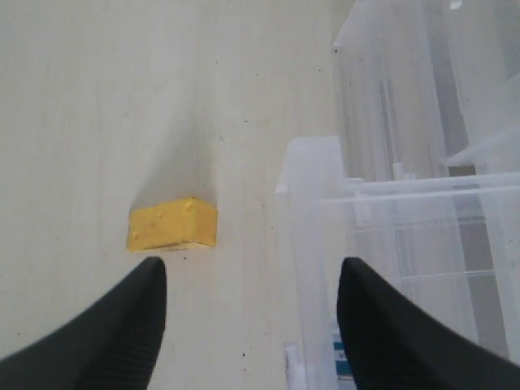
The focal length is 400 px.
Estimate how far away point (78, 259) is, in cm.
32.1
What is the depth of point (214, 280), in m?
0.329
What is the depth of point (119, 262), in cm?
32.4
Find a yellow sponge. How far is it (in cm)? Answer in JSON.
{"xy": [183, 223], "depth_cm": 29.9}
